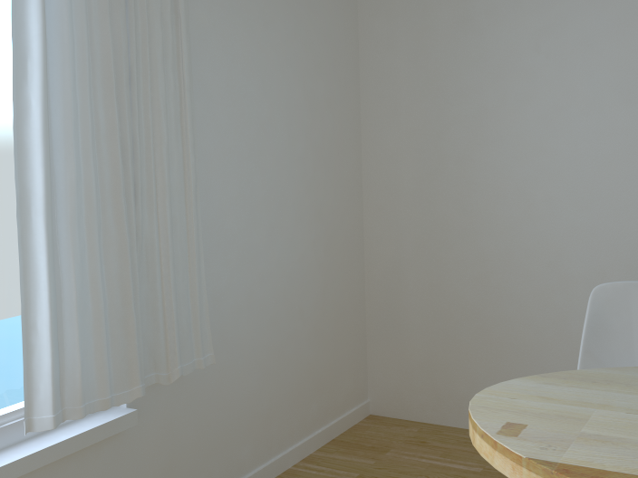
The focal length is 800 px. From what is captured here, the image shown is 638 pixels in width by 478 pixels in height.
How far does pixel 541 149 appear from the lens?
364 centimetres

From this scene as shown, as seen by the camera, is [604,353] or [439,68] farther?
[439,68]

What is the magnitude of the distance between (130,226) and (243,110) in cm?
87

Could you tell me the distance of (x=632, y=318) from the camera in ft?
8.96

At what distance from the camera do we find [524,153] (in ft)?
12.1

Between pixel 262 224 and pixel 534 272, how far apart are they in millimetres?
1301

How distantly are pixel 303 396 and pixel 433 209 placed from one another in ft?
3.56

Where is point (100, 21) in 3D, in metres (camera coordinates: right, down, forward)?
(-0.68, -0.67, 2.46)

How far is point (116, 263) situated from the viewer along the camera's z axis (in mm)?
2536

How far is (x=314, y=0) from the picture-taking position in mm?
3684

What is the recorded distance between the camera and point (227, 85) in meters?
3.15

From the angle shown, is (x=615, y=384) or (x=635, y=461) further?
(x=615, y=384)

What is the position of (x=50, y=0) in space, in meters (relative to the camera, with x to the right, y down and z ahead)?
(-0.79, -0.70, 2.35)

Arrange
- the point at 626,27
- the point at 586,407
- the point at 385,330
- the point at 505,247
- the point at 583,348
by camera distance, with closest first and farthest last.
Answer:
the point at 586,407, the point at 583,348, the point at 626,27, the point at 505,247, the point at 385,330

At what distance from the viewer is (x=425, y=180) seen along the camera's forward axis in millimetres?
3958

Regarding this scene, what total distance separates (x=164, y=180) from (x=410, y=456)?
177cm

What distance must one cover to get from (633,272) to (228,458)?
1.88 m

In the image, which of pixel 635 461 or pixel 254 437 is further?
pixel 254 437

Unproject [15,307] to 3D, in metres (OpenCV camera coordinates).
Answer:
(-0.90, 0.20, 2.48)

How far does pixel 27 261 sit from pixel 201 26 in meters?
1.15

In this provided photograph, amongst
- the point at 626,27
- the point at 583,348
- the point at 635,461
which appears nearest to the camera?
the point at 635,461

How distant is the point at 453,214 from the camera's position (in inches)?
154

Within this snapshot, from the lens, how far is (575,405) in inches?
79.9
